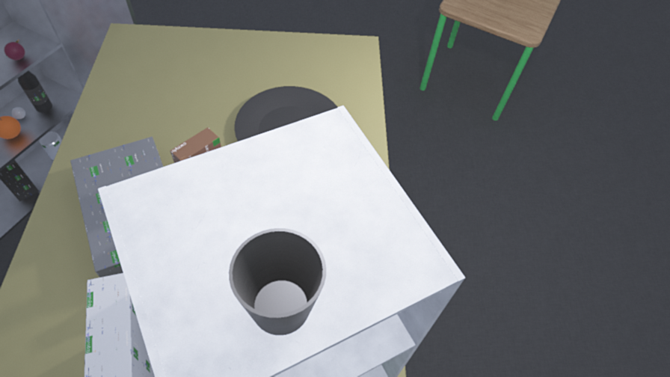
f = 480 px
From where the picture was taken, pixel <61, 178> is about 1.1 m away.
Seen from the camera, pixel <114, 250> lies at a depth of 0.9 m.
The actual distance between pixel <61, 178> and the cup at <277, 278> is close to 0.8 m.
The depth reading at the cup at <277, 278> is 0.5 m.
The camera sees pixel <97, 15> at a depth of 1.5 m.
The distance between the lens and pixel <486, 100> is 2.4 m.
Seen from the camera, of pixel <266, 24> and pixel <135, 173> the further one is pixel <266, 24>.
